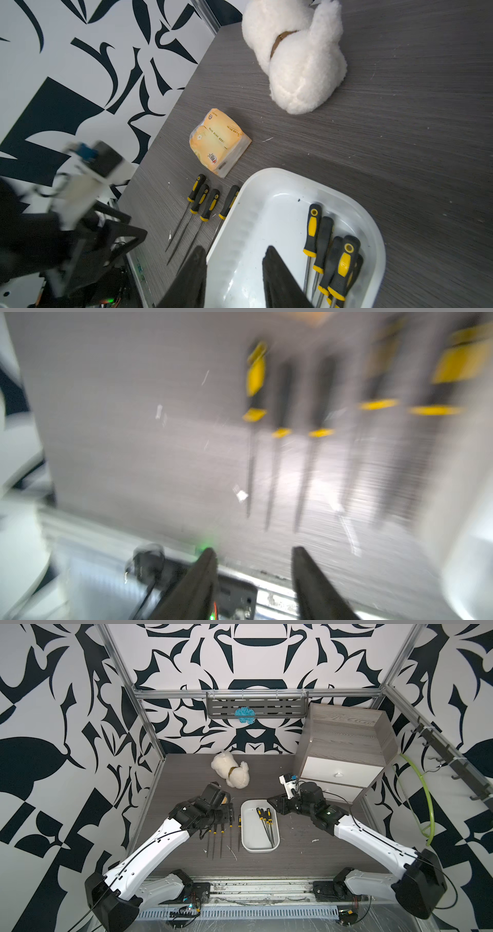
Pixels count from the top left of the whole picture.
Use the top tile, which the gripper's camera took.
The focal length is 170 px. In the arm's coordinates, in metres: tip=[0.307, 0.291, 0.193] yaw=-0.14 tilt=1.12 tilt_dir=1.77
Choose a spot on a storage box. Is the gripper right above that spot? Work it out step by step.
Storage box: at (266, 213)
Spot straight below the gripper: (312, 263)
Offset right in the picture ≈ -0.057 m
Offset up in the picture ≈ 0.062 m
Picture right, in the arm's axes = (cos(yaw), sin(yaw)) = (cos(-0.14), sin(-0.14)) = (0.990, -0.140)
Picture up, in the arm's axes = (-sin(yaw), cos(yaw)) = (0.140, 0.990)
Move = offset right × picture right + offset up × picture up = -0.057 × (0.990, -0.140) + 0.062 × (0.140, 0.990) = (-0.048, 0.069) m
Goal = tip + move = (0.307, 0.291) + (-0.048, 0.069) = (0.259, 0.360) m
Length of the move = √((-0.048)² + 0.069²) = 0.084 m
Lined up (within 0.02 m)? 0.084 ≥ 0.02, so no
